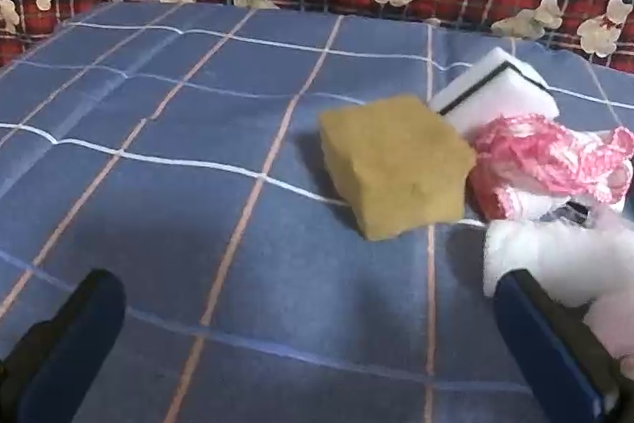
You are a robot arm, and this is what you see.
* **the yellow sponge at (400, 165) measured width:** 7 cm
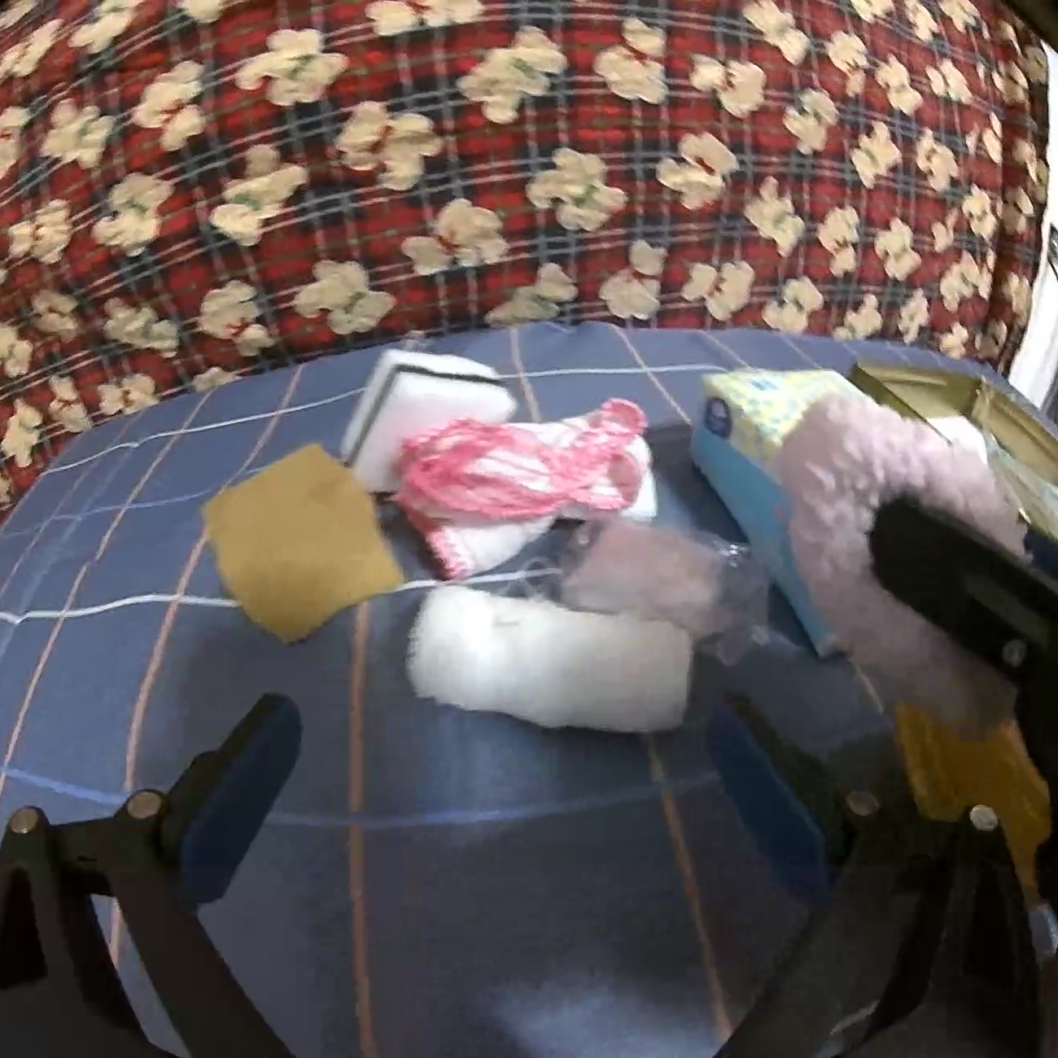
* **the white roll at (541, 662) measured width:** 3 cm
